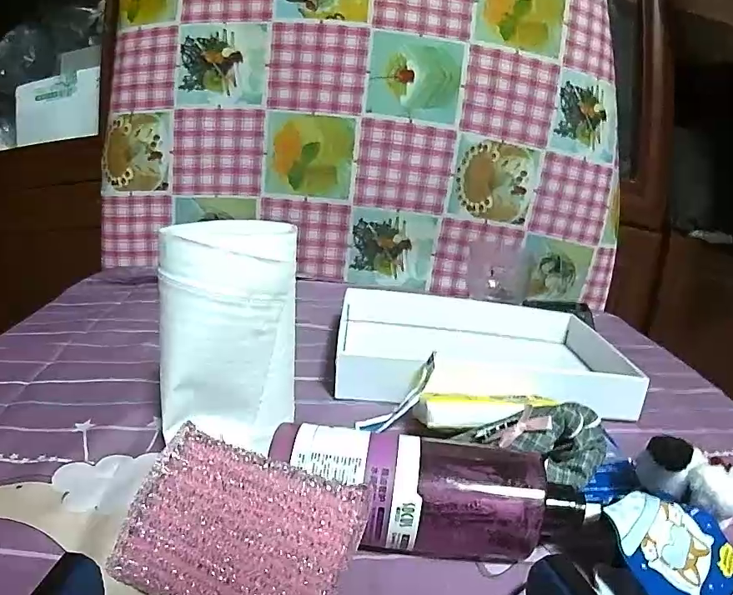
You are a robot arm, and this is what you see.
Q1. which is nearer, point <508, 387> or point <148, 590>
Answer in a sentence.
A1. When point <508, 387> and point <148, 590> are compared by distance to the camera, the closer is point <148, 590>.

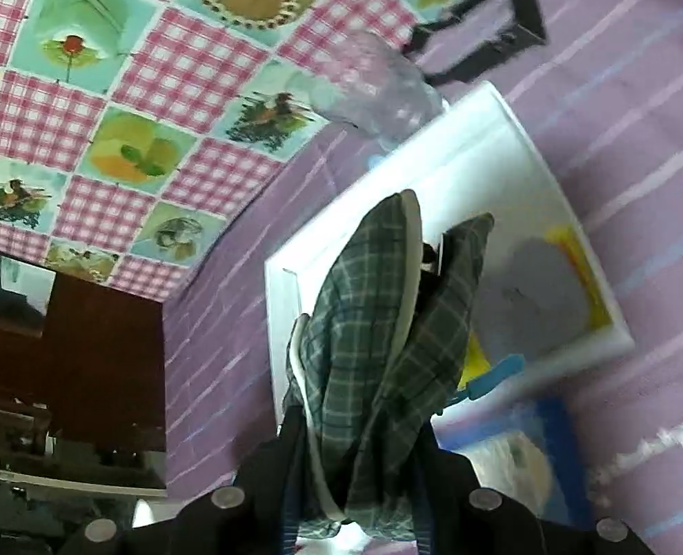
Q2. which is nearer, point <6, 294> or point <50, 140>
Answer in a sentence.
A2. When point <6, 294> and point <50, 140> are compared by distance to the camera, the closer is point <50, 140>.

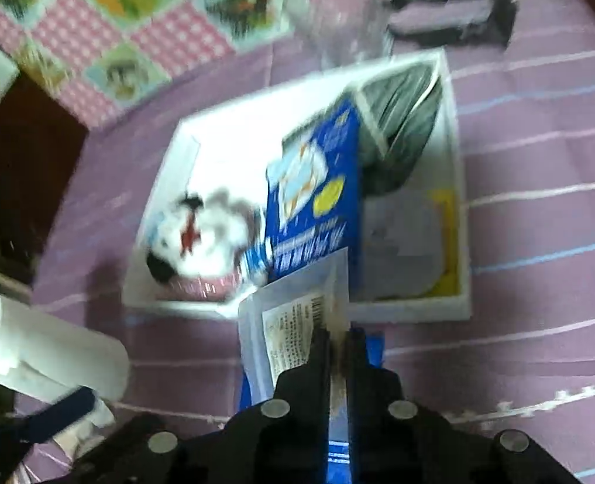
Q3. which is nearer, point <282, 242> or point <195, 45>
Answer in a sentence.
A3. When point <282, 242> and point <195, 45> are compared by distance to the camera, the closer is point <282, 242>.

